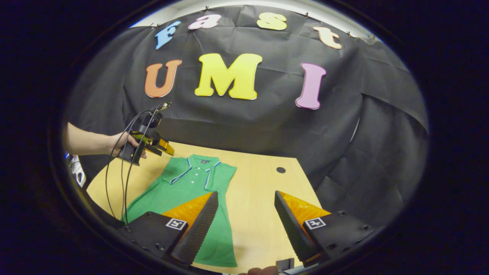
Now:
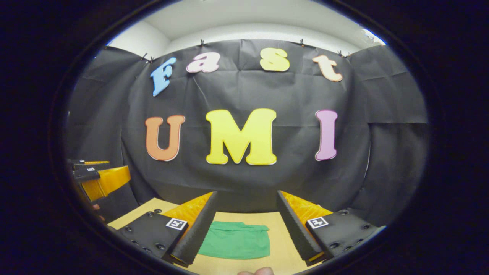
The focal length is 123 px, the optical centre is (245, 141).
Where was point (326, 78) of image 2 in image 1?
[323, 43]
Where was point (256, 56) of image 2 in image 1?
[254, 17]
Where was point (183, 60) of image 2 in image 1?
[186, 22]
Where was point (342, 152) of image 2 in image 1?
[327, 110]
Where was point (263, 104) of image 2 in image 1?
[252, 51]
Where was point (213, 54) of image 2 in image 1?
[215, 15]
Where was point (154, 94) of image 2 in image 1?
[157, 47]
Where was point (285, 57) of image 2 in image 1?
[284, 21]
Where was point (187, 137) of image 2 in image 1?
[181, 75]
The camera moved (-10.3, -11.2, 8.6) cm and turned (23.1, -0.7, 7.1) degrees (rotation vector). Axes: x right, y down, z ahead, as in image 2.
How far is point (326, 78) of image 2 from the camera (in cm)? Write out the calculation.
In image 1: (323, 43)
Lens distortion: too large to triangulate
Depth by eye ≈ 59.4 cm
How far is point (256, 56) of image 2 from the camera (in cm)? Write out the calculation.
In image 1: (254, 17)
Lens distortion: too large to triangulate
Depth by eye ≈ 62.1 cm
